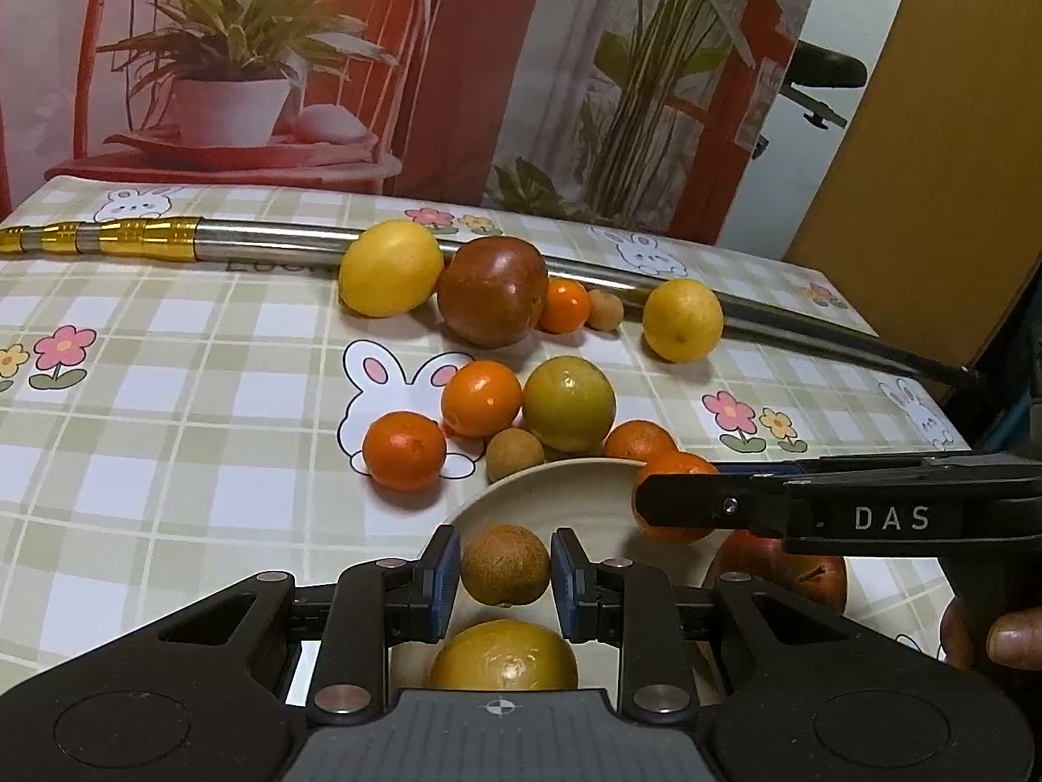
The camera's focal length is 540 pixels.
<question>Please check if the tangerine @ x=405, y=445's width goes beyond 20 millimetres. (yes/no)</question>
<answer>yes</answer>
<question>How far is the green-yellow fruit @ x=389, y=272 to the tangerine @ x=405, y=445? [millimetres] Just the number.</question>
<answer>112</answer>
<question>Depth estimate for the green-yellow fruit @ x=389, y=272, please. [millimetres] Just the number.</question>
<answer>278</answer>
